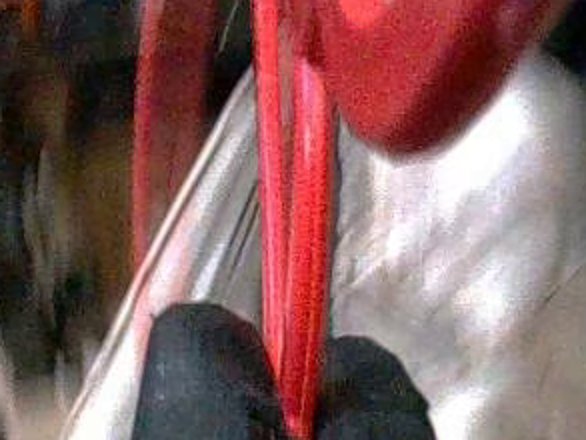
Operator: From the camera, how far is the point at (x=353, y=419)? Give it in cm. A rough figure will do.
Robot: 7 cm
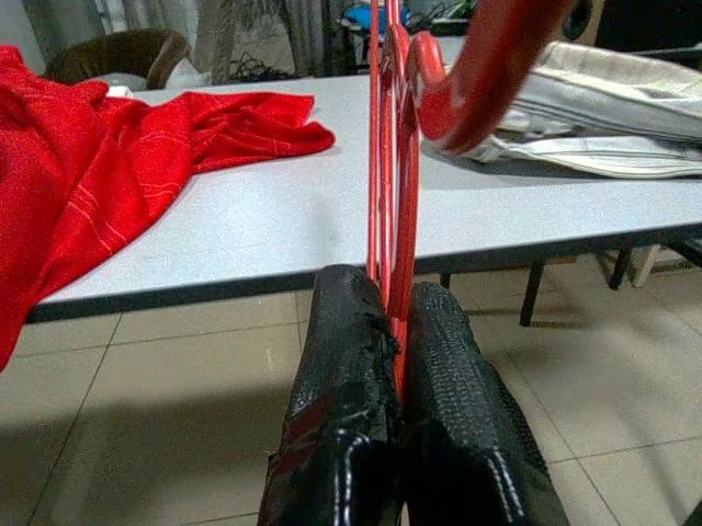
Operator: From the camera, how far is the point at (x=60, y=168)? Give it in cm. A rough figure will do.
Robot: 34 cm
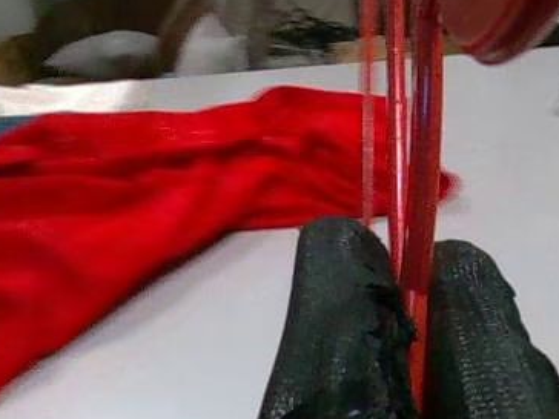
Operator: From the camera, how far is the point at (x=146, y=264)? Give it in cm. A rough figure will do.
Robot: 37 cm
